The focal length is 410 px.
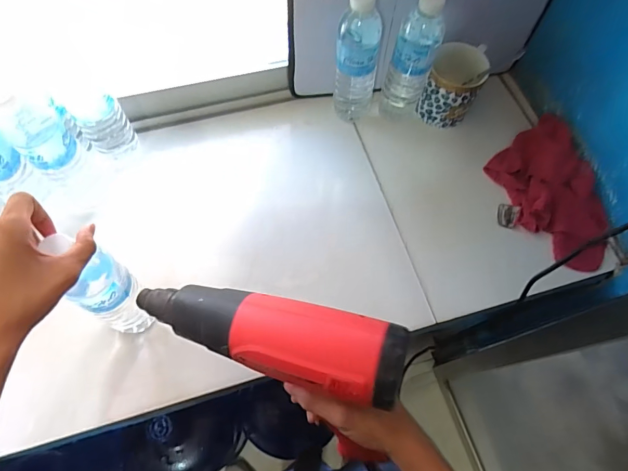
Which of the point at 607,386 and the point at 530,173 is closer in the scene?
the point at 530,173

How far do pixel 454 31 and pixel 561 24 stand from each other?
166 millimetres

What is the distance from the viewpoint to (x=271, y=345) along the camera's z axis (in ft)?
1.14

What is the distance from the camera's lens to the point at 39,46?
59.3cm

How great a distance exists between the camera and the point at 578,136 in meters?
0.63

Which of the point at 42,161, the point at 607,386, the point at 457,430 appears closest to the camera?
the point at 42,161

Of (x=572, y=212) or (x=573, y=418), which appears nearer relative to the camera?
(x=572, y=212)

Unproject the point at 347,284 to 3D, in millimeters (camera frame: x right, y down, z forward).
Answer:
(47, 68, 568)

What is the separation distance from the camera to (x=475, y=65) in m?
0.61

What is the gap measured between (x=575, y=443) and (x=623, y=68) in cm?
117.3

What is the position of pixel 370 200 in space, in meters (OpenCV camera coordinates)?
(0.084, -0.052, 0.607)

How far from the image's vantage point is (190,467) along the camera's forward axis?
35.04 inches

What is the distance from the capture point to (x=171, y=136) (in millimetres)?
650

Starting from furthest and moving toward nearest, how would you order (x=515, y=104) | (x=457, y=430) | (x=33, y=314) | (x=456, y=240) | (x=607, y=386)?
(x=607, y=386)
(x=457, y=430)
(x=515, y=104)
(x=456, y=240)
(x=33, y=314)

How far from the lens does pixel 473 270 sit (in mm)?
583

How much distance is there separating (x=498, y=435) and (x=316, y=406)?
4.126 feet

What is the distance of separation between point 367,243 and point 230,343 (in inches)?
11.20

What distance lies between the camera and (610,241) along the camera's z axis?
60.1 cm

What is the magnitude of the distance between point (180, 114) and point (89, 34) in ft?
0.58

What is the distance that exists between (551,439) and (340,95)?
1.28 metres

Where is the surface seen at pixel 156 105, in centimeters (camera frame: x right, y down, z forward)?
(-24.6, -20.2, 63.1)

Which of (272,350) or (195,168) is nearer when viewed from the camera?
(272,350)

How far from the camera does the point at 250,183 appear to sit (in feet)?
2.10
